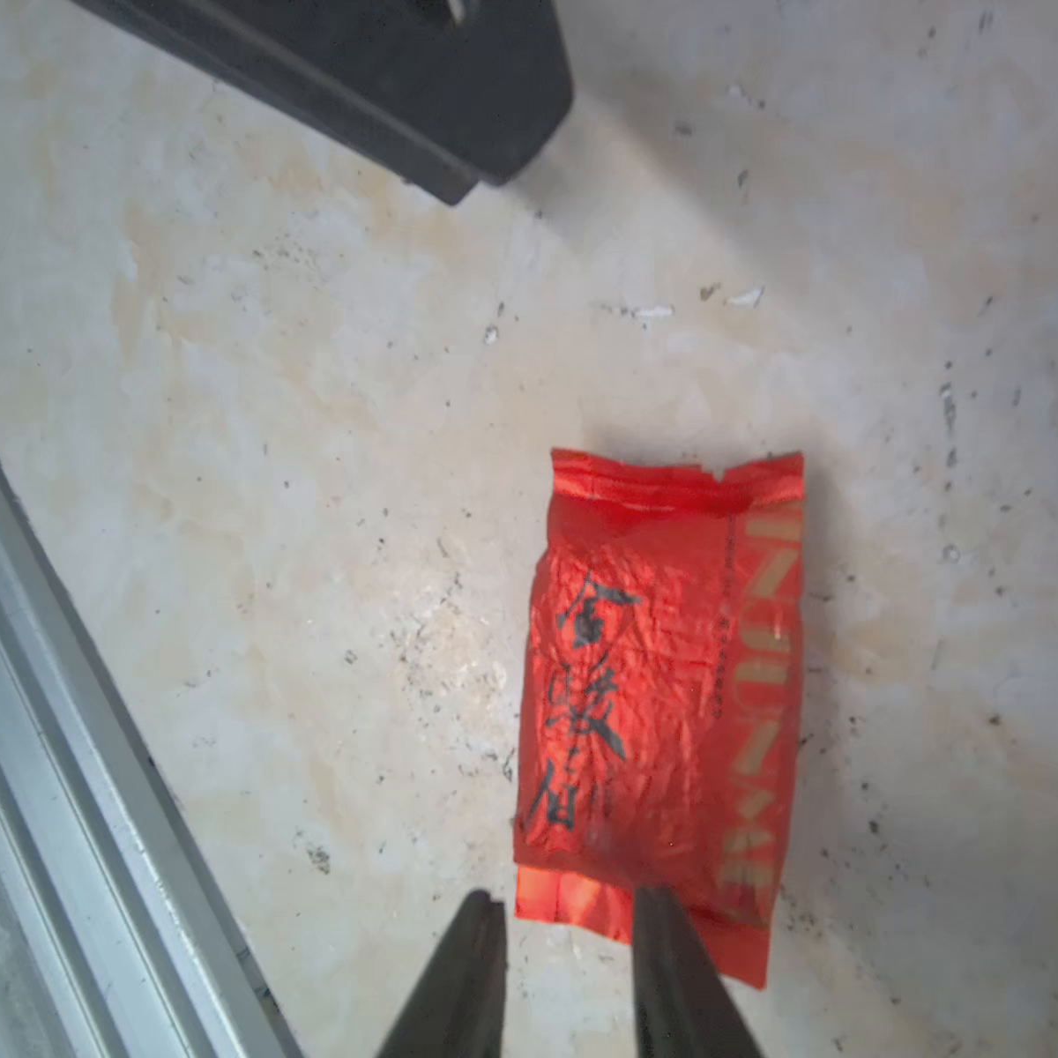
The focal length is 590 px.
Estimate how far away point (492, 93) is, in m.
0.079
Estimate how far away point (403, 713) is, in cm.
15.8
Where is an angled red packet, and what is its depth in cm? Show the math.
Pixel: (663, 651)
Endpoints: (523, 700), (798, 722)
Size in the image = √((798 - 523)² + (722 - 700)²) = 276 px
True size ≈ 5.4 cm
Depth = focal length × true size / size in the image = 590 × 5.4 / 276 = 11.5 cm
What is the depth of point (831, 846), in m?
0.127
